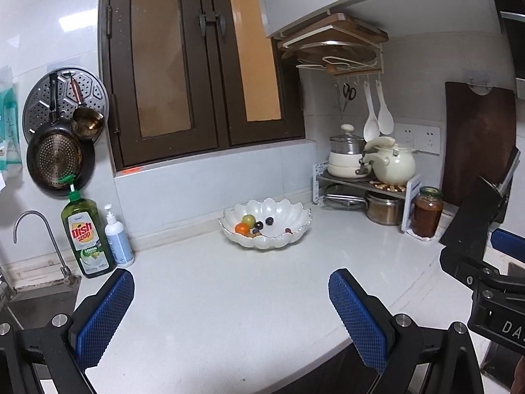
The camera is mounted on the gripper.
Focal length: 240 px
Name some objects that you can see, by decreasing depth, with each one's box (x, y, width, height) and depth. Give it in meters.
- white scalloped bowl: [219, 198, 93, 52], 0.781 m
- white electric pot: [327, 124, 44, 55], 0.756 m
- orange tomato: [235, 222, 15, 14], 0.733 m
- white spoon: [363, 80, 17, 62], 0.708 m
- stainless steel saucepan: [324, 192, 80, 34], 0.672 m
- white spoon: [376, 79, 18, 56], 0.647 m
- white electric pot: [362, 137, 53, 49], 0.615 m
- white pump bottle: [105, 204, 30, 64], 0.609 m
- green dish soap bottle: [61, 176, 55, 102], 0.549 m
- glass jar: [412, 187, 31, 50], 0.522 m
- black frying pan: [27, 73, 68, 123], 0.518 m

